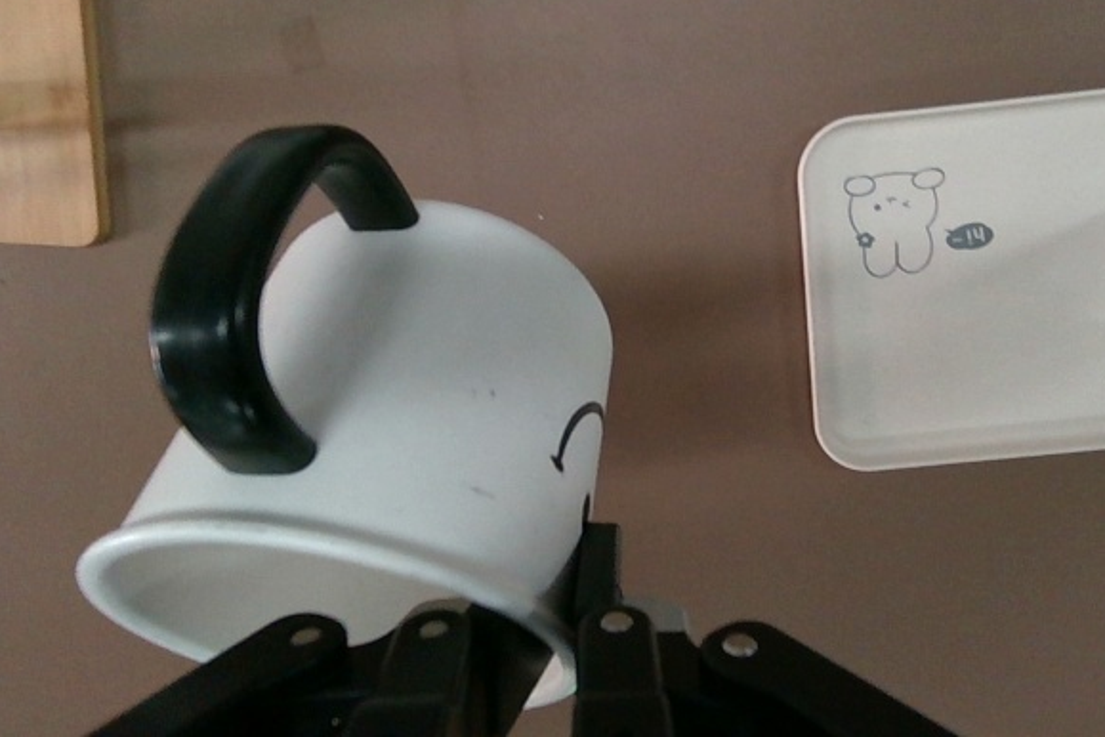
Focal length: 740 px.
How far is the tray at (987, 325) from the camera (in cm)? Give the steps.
True span ≈ 21.9 cm
Edges: (1003, 102), (1035, 452)
Span in pixels = sqrt((1035 - 1003)^2 + (452 - 102)^2) = 351 px
Depth = focal length * true span / span in pixels = 740 * 21.9 / 351 = 46.2 cm
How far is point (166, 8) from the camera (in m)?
0.436
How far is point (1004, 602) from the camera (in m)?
0.488
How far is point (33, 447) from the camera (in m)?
0.489
